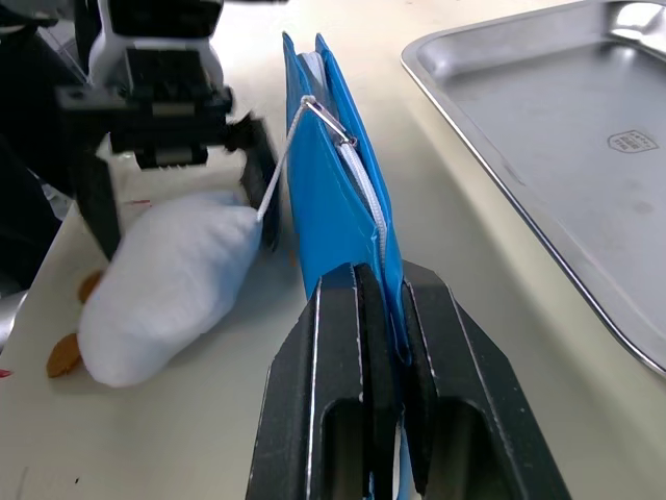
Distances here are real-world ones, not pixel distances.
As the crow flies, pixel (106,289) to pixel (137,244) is 2 cm.
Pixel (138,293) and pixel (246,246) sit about 4 cm from each other.
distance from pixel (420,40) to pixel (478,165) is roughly 13 cm
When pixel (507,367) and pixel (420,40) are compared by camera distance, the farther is pixel (420,40).
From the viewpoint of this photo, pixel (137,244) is 15 cm away.
